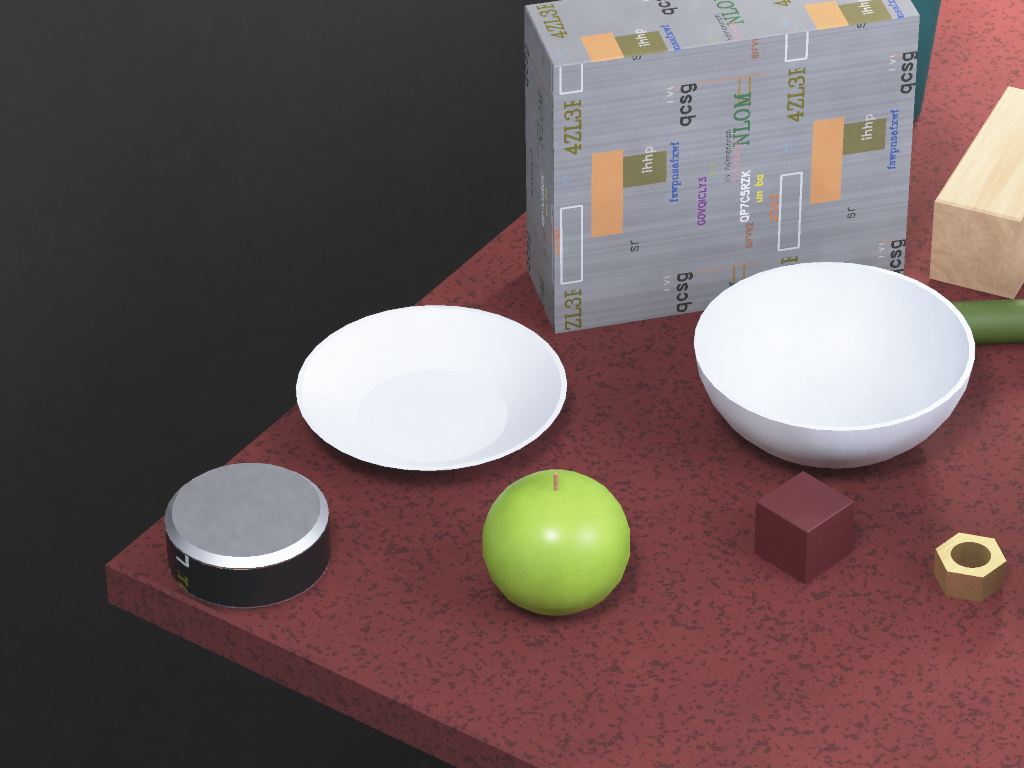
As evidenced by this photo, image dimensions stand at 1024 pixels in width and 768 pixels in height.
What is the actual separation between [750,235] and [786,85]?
0.099 metres

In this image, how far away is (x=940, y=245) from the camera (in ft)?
7.172

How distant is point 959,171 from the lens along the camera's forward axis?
219.1 cm

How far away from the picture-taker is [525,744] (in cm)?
189.9

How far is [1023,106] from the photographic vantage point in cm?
224.3

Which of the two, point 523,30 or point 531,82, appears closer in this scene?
point 531,82

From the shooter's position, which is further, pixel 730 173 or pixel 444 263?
pixel 444 263

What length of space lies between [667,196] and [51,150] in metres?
0.426

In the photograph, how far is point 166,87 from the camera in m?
2.422

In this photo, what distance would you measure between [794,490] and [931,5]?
40.8cm

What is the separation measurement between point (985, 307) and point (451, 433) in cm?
30.8

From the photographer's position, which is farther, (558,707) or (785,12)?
(785,12)

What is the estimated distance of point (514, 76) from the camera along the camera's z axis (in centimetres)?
278.9

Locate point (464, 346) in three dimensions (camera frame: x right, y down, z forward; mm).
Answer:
(-26, -21, 2139)

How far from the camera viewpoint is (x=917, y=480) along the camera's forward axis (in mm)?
2060

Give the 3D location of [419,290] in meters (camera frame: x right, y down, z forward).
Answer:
(-0.067, -0.068, 2.781)

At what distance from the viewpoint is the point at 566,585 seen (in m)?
1.936
